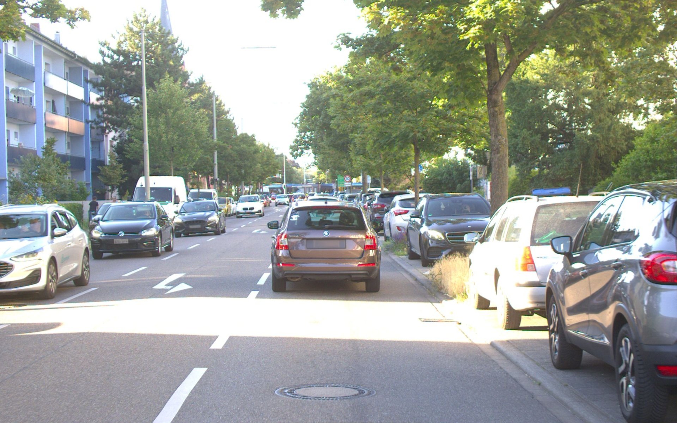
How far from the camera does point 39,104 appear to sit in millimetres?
79809

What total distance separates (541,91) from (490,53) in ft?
79.4

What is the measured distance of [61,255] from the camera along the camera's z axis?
1913 centimetres

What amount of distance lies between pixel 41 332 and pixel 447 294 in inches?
276

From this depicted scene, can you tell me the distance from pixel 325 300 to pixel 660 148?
19235mm

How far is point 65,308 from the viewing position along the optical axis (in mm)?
17401

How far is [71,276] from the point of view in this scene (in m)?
19.6

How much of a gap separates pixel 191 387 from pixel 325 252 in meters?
8.44

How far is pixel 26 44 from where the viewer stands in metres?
25.7

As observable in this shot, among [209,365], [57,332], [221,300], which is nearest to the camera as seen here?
[209,365]

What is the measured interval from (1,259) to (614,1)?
10046mm

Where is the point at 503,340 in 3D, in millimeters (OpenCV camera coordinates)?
(1780, 1410, 12866)

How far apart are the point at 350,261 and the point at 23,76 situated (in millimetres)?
62294

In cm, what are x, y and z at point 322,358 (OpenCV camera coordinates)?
(-13, 143, 1147)

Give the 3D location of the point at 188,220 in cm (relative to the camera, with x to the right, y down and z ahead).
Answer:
(-590, 54, 4812)

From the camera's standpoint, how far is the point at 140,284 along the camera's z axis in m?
21.7

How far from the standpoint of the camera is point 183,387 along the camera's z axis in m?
9.62

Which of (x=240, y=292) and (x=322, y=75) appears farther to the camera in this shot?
(x=322, y=75)

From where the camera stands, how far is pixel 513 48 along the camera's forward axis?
18270 millimetres

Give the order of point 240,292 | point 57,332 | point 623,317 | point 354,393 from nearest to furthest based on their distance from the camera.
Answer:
point 623,317
point 354,393
point 57,332
point 240,292

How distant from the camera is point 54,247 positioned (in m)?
19.1

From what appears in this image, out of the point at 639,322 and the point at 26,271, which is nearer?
the point at 639,322

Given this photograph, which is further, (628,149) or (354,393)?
(628,149)
